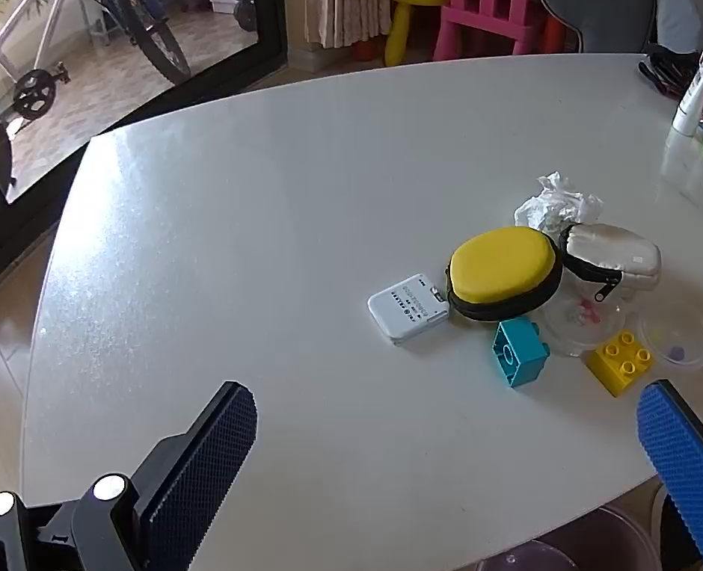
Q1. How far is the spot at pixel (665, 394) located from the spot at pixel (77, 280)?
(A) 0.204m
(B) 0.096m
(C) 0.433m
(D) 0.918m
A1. (C) 0.433m

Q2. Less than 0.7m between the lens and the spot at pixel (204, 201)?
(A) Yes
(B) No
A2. (A) Yes

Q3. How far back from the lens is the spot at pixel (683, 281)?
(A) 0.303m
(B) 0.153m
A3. (A) 0.303m

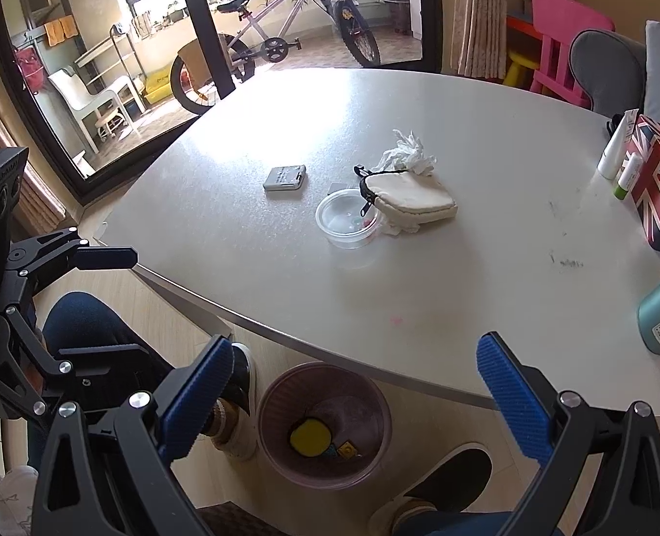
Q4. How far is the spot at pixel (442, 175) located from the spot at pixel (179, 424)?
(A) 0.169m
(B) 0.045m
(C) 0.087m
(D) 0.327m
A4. (D) 0.327m

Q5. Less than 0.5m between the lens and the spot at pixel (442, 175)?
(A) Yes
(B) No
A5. (A) Yes

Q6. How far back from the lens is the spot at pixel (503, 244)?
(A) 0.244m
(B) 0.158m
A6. (A) 0.244m

